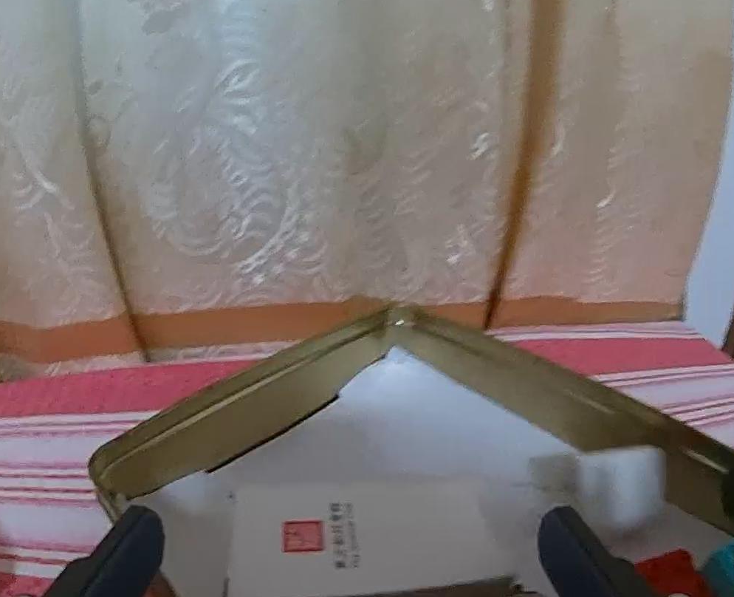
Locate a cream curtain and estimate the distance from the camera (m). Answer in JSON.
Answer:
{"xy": [214, 135], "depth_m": 0.245}

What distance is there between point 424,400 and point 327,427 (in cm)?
5.8

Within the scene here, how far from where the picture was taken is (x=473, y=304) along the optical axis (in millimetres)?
347

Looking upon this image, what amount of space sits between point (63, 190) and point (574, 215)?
354 millimetres

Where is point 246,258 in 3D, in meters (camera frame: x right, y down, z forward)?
(-0.077, -0.027, 0.285)

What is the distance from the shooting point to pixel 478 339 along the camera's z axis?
0.247m

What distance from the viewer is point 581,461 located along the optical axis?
18.4 cm

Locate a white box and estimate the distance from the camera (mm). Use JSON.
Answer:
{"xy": [362, 555], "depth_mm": 104}

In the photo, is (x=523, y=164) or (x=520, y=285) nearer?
(x=523, y=164)

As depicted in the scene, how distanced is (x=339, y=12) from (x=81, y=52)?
0.160 meters

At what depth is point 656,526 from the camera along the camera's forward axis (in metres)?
0.169

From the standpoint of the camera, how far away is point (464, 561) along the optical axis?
10.4 centimetres

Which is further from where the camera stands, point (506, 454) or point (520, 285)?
point (520, 285)

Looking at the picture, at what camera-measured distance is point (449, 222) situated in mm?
313

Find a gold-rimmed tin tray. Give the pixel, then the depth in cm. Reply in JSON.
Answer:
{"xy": [244, 386], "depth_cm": 20.1}

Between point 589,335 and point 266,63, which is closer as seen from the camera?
point 266,63

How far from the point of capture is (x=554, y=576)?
0.282 ft

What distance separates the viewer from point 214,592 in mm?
140

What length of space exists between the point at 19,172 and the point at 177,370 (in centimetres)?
17.4

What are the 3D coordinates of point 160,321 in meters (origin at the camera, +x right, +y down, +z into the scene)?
(-0.145, 0.012, 0.295)
